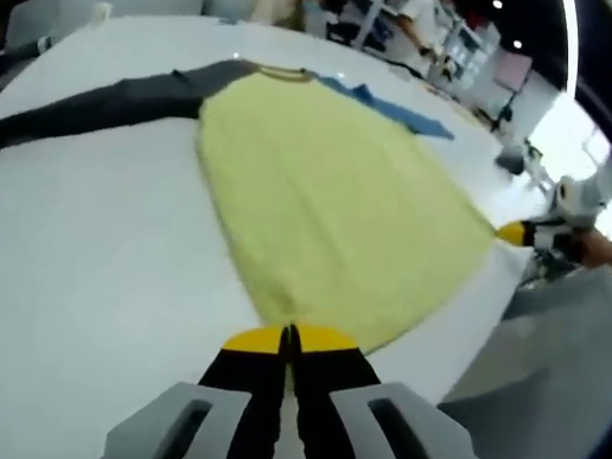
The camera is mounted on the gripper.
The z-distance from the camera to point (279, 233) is 0.167 m.
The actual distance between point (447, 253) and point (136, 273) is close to 0.284 m.
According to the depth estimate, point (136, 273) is 0.114 m from the camera.
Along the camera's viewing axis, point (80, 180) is 0.123 m out.
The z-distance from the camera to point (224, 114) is 0.232 m.
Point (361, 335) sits 0.145 m from the camera.
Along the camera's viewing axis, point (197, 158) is 0.184 m out.
